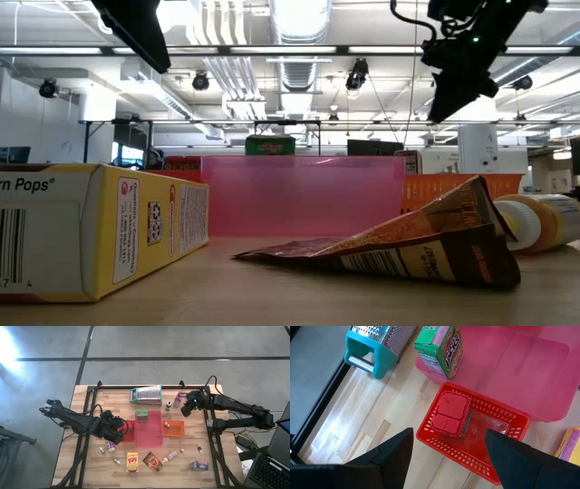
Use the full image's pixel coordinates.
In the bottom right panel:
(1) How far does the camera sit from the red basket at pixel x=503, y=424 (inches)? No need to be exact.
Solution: 11 inches
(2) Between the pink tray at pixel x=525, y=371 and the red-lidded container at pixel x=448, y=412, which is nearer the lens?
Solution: The red-lidded container
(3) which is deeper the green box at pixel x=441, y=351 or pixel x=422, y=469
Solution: Pixel x=422, y=469
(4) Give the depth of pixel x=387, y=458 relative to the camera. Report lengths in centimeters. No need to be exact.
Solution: 6 centimeters
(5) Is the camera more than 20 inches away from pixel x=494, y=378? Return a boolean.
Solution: False
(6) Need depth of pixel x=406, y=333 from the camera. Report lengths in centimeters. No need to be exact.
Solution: 34 centimeters
